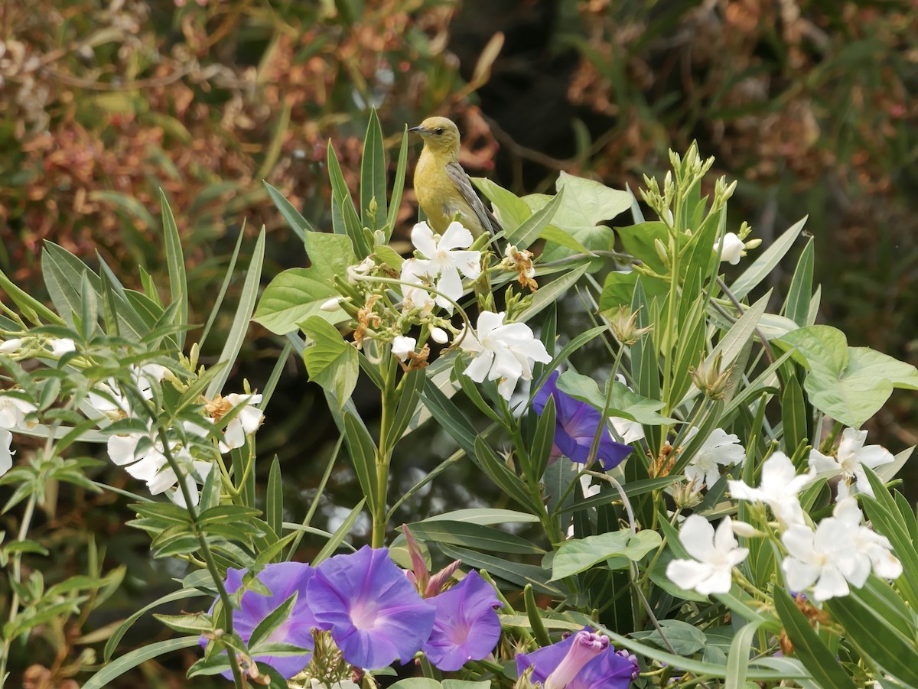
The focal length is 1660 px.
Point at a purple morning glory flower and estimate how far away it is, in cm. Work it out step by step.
Position in the image: (369, 609)
Edges: (322, 563), (415, 652)
Size in the image = √((415 − 322)² + (652 − 563)²) = 129 px
Actual size ≈ 7.4 cm
Depth = focal length × actual size / size in the image = 1660 × 7.4 / 129 = 95.2 cm
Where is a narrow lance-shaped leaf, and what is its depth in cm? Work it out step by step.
Position in the image: (174, 266)
Edges: (160, 189), (183, 345)
Size in the image = √((183 − 160)² + (345 − 189)²) = 158 px
Actual size ≈ 10.6 cm
Depth = focal length × actual size / size in the image = 1660 × 10.6 / 158 = 111.4 cm
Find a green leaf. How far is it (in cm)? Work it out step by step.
Position in the image: (239, 316)
Edges: (212, 398), (263, 226)
Size in the image = √((263 − 212)² + (398 − 226)²) = 179 px
Actual size ≈ 12.0 cm
Depth = focal length × actual size / size in the image = 1660 × 12.0 / 179 = 111.3 cm
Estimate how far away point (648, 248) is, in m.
1.11
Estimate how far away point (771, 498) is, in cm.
86.1
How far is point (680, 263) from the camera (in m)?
1.09
